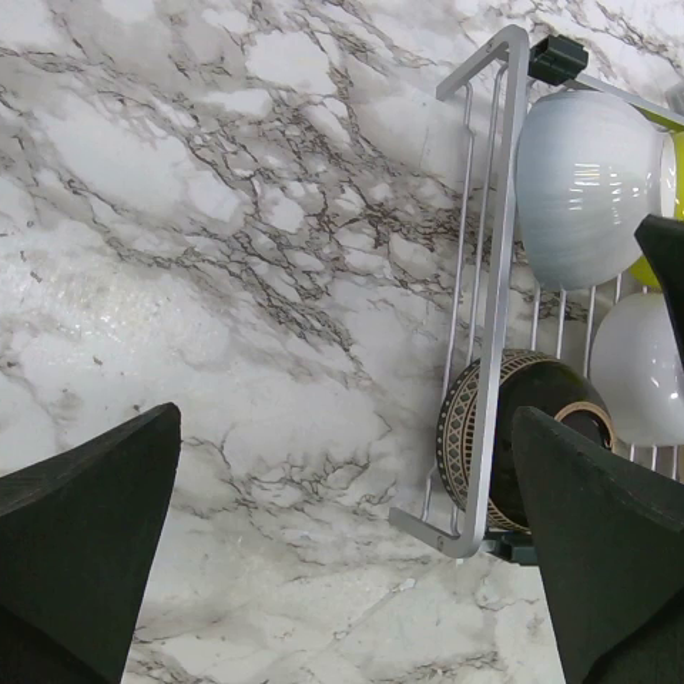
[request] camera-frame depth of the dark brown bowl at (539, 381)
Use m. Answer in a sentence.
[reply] The dark brown bowl at (539, 381) appears at a camera distance of 0.312 m.
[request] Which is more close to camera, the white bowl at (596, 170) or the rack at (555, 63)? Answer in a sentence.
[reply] In the comparison between the white bowl at (596, 170) and the rack at (555, 63), the closer to the camera is the white bowl.
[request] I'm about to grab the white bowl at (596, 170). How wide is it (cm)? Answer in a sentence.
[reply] The width across the white bowl at (596, 170) works out to 8.4 cm.
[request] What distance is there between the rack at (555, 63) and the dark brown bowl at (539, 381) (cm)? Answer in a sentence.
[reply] A string stretched from the rack at (555, 63) to the dark brown bowl at (539, 381) would measure 19.2 cm.
